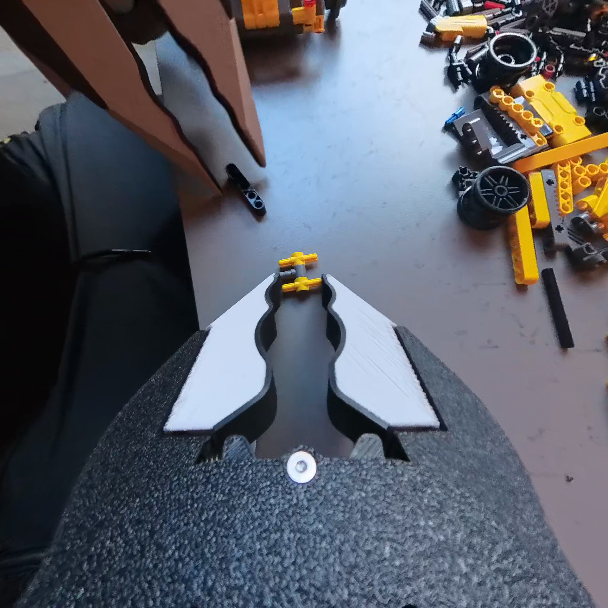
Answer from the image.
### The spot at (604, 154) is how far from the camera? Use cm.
17 cm

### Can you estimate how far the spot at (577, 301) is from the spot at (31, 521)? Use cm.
42 cm

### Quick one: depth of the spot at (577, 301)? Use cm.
15 cm

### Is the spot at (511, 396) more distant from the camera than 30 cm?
no

